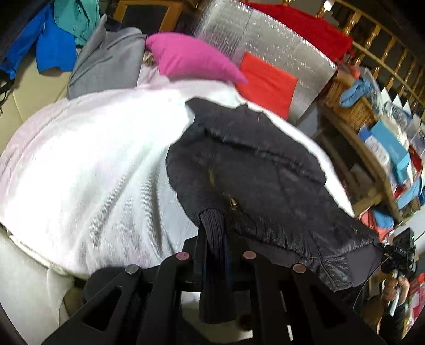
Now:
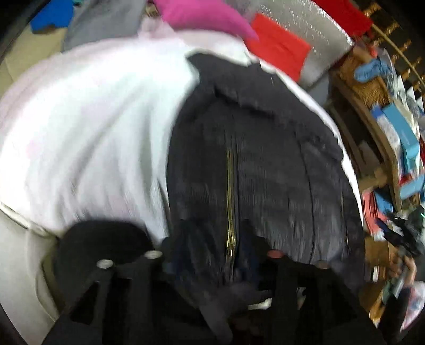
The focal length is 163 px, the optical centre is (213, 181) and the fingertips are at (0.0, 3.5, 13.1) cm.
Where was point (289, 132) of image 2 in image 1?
[268, 161]
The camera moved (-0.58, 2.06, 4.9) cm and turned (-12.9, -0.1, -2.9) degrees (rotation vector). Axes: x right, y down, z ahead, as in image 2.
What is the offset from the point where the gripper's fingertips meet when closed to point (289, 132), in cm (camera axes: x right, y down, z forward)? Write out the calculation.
In image 1: (268, 161)
Lens distortion: too large to triangulate
Depth ≈ 29.1 cm
Right of the camera ≈ 15.4 cm
Down from the camera ≈ -9.9 cm
Offset = (right, down, depth) - fingertips = (15.4, -9.9, 29.1) - (0.0, 3.5, 13.1) = (15.4, -13.4, 16.0) cm
Between the fingers? no
